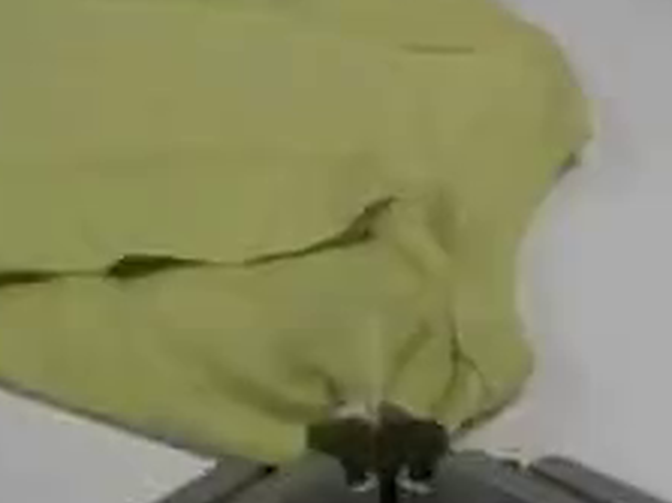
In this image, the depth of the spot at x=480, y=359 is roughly 27 cm.
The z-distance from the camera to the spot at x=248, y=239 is 33 cm.
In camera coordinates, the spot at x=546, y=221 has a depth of 34 cm.
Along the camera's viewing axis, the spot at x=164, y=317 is 29 cm out.
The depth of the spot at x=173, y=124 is 41 cm.
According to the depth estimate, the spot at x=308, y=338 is 28 cm from the camera.
